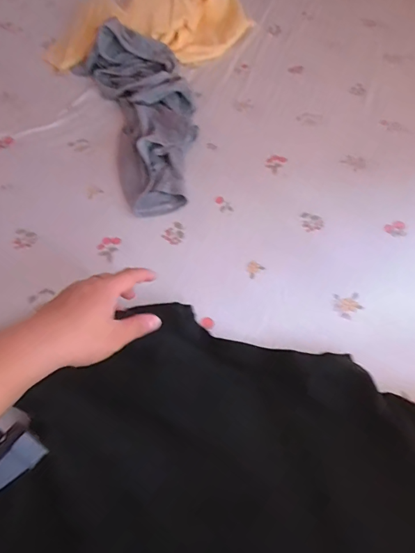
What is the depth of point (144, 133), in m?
0.580
